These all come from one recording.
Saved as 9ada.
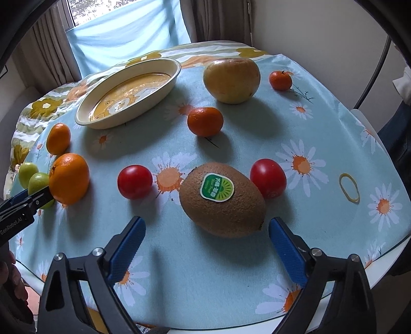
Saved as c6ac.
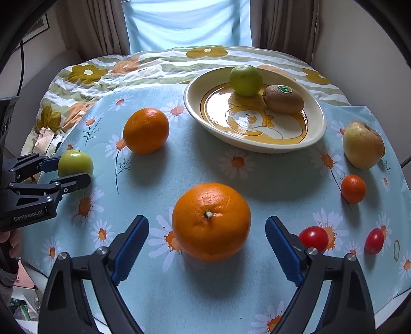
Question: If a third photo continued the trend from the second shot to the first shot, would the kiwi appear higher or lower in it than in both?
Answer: lower

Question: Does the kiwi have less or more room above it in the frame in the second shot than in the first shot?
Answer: less

